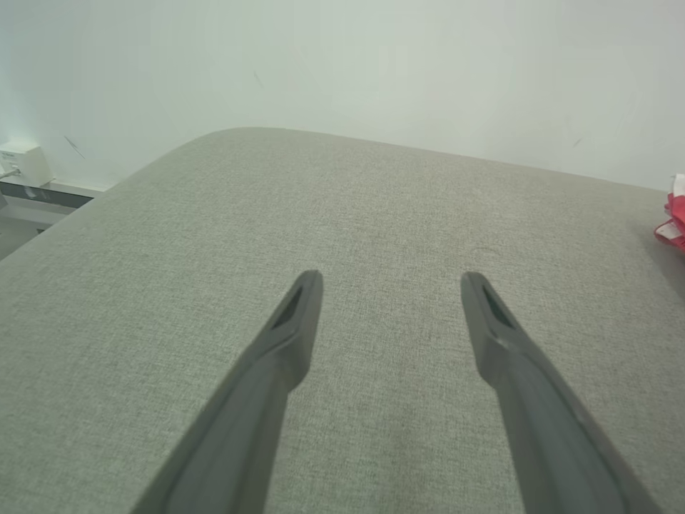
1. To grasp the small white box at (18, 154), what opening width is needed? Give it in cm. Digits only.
9.0
